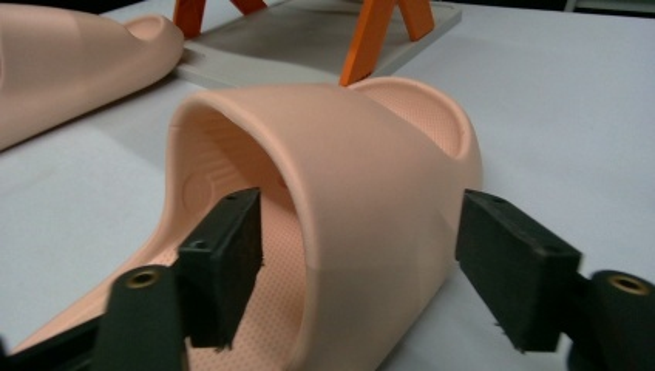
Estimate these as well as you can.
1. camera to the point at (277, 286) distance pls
The camera is separated from the point at (277, 286) by 13.0 centimeters.
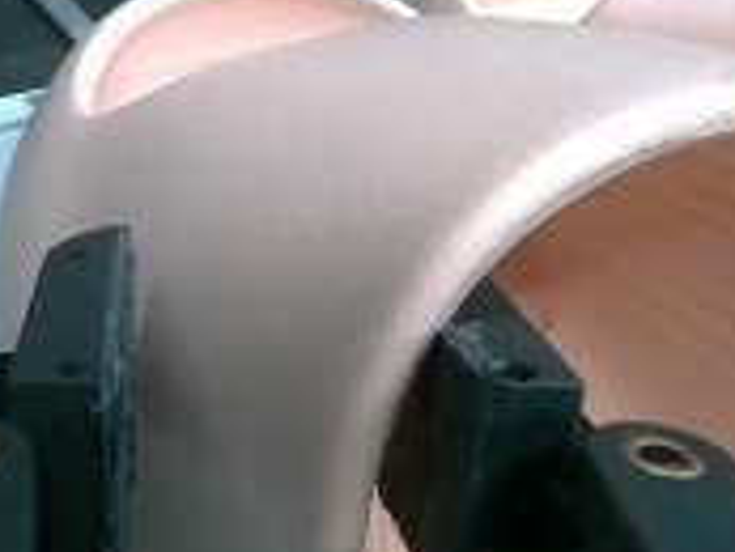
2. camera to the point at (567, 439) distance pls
The camera is separated from the point at (567, 439) by 8.0 centimeters.
